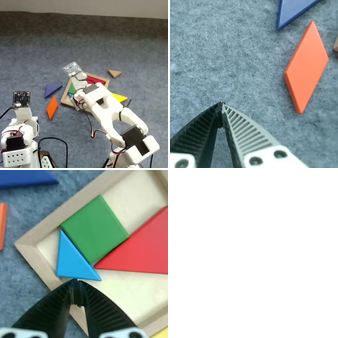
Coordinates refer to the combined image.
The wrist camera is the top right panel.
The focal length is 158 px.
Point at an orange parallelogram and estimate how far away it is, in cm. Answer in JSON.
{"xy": [307, 66], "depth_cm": 12.4}
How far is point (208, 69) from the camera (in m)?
0.14
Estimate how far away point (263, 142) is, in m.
0.08
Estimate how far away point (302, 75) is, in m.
0.12
